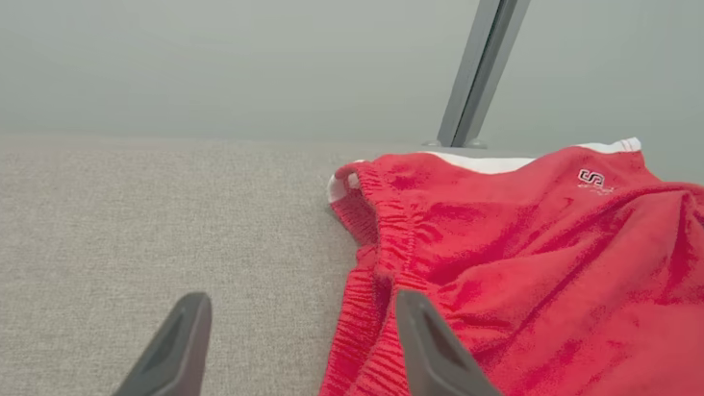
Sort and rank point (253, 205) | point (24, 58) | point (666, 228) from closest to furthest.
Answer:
point (666, 228) → point (253, 205) → point (24, 58)

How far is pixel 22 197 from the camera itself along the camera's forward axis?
25.9 cm

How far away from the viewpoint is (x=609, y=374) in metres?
0.186

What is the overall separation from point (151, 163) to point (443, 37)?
449mm

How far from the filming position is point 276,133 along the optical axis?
645mm

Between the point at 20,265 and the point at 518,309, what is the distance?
8.70 inches

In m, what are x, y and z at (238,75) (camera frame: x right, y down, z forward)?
(-0.138, -0.147, 0.595)

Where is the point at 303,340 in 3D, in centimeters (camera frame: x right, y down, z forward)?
(-2.0, 6.1, 19.5)

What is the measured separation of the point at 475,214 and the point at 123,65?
481mm

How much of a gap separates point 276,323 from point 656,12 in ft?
2.380

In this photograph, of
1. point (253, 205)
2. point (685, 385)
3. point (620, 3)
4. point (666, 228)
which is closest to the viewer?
point (685, 385)

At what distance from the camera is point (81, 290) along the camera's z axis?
200 mm

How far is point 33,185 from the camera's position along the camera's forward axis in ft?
0.892

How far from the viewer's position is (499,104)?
72.2 centimetres

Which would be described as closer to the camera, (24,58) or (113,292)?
(113,292)

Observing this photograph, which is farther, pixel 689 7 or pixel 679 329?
pixel 689 7

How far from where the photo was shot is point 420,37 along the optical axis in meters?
0.635

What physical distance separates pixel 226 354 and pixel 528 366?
118 mm

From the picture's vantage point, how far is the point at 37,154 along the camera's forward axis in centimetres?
30.9

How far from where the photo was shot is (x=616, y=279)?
0.680ft

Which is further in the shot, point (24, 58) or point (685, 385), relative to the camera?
point (24, 58)

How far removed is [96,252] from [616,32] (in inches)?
28.34

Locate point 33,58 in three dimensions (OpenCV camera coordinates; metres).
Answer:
(-0.355, -0.157, 0.523)
